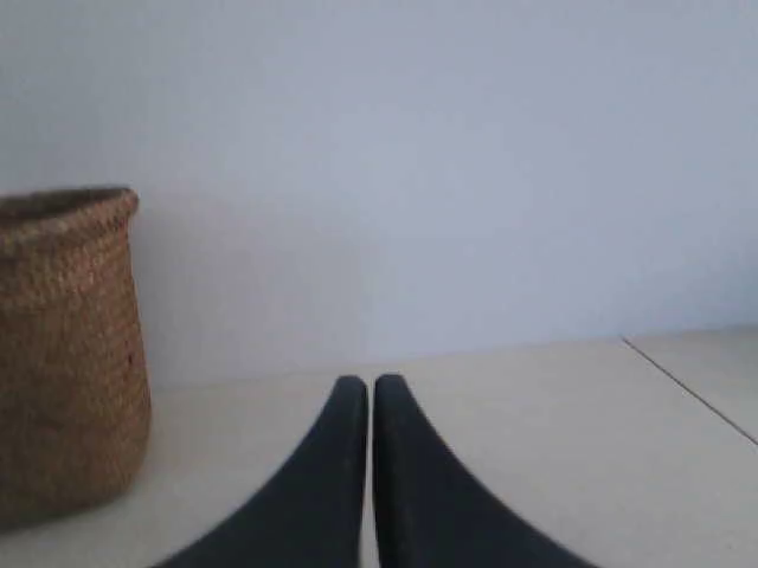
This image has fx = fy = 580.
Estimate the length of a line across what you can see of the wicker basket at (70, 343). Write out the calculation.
Real size ≈ 30.3 cm
Edges: (75, 189), (75, 511)
Size in the image = 511 - 189 = 322 px
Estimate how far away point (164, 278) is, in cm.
64.7
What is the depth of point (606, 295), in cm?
69.8
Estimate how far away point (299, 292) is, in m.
0.67
